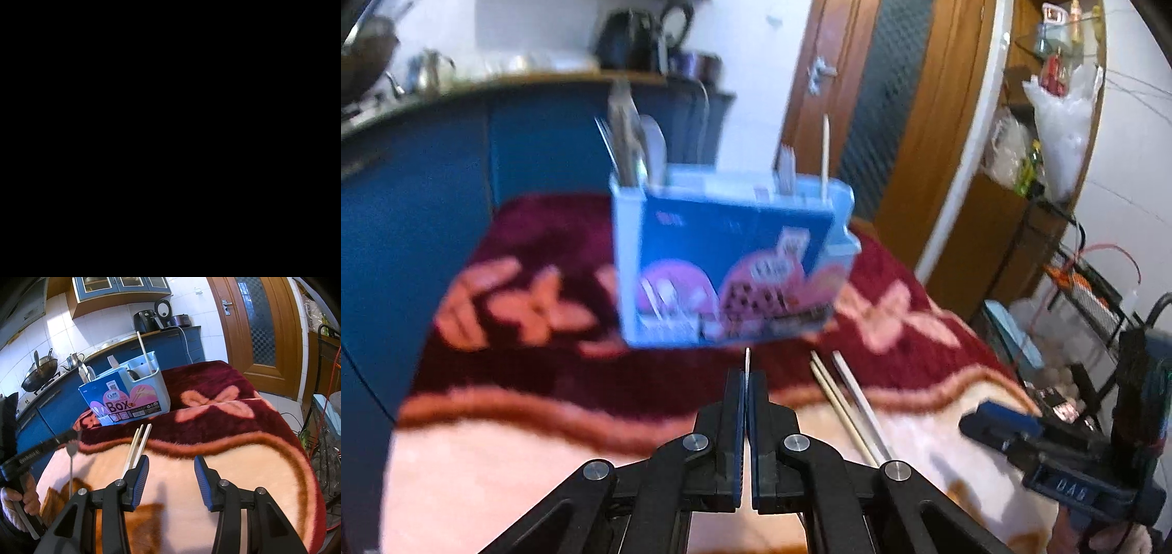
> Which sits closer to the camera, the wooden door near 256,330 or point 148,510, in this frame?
point 148,510
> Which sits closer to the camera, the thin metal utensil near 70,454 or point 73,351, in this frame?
the thin metal utensil near 70,454
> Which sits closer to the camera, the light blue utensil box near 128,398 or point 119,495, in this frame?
point 119,495
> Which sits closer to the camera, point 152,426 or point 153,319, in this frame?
point 152,426
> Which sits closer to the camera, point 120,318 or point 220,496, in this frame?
point 220,496
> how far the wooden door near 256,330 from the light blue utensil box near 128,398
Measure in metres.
approximately 1.358 meters
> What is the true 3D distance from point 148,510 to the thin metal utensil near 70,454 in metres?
approximately 0.152 meters
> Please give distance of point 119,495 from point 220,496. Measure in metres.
approximately 0.062 meters
